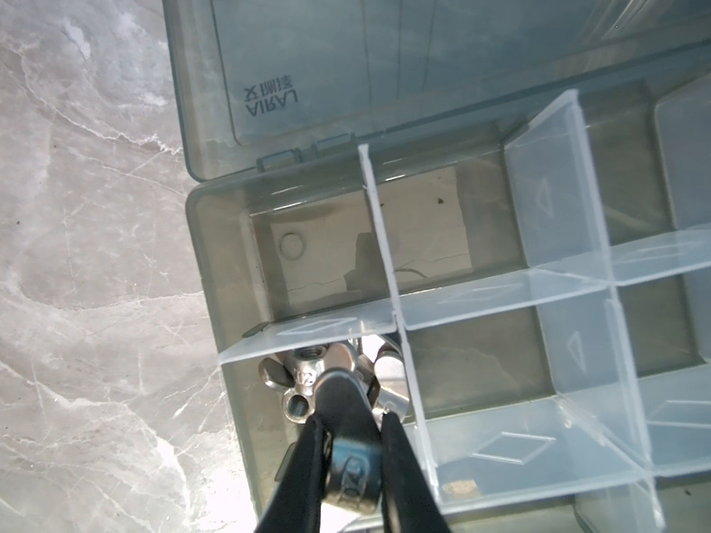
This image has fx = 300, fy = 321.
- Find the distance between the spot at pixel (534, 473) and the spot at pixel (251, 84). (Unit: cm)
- Approximately 21.4 cm.
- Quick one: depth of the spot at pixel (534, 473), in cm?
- Approximately 11.6 cm.
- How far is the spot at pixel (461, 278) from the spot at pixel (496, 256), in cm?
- Approximately 2.1 cm.
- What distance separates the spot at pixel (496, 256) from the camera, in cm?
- Approximately 15.9 cm.
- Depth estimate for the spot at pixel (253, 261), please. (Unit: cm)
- Approximately 16.7 cm.
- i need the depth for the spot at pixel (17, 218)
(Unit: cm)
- Approximately 17.8 cm.
